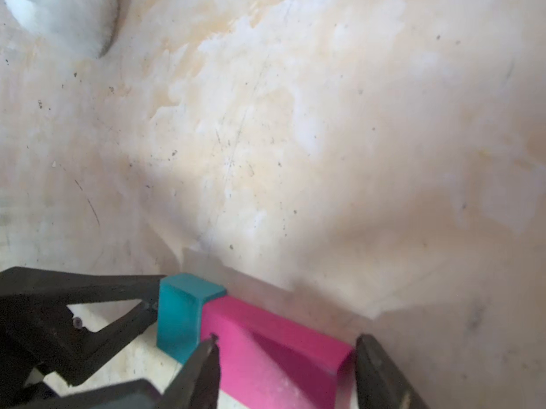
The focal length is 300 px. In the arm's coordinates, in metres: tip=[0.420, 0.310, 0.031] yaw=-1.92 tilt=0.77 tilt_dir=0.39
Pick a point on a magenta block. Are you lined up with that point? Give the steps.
Magenta block: at (270, 359)
Spot straight below the gripper: (287, 361)
Error right in the image ≈ -0.007 m
Error up in the image ≈ -0.001 m
Image right, in the arm's axes = (cos(yaw), sin(yaw)) = (cos(-1.92), sin(-1.92)) = (-0.342, -0.940)
Image up, in the arm's axes = (-sin(yaw), cos(yaw)) = (0.940, -0.342)
Move = error right · image right + error up · image up = -0.007 · (-0.342, -0.940) + (-0.001) · (0.940, -0.342) = (0.001, 0.007) m
Target = tip + move = (0.420, 0.310) + (0.001, 0.007) = (0.421, 0.317) m
Distance to move = √(0.001² + 0.007²) = 0.007 m
Lined up (within 0.02 m)? 0.007 < 0.02, so yes
